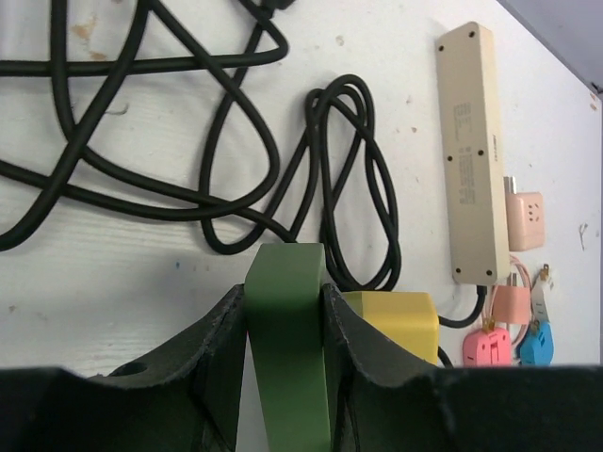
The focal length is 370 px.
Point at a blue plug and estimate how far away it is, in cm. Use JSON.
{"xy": [537, 348], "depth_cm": 44.9}
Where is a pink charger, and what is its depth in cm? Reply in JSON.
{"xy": [484, 348], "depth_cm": 37.9}
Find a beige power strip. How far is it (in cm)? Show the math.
Position in the image: (469, 110)
Edge pixels: (463, 25), (483, 284)
Size in pixels = sqrt((483 - 463)**2 + (284 - 25)**2) = 260 px
Physical size ~ 24.7 cm
Depth = focal length * physical size / size in pixels = 370 * 24.7 / 260 = 35.1 cm
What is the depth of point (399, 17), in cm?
33.8
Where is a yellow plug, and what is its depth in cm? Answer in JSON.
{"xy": [405, 315], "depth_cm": 15.7}
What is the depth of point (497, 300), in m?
0.416
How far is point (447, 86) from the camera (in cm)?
36.2
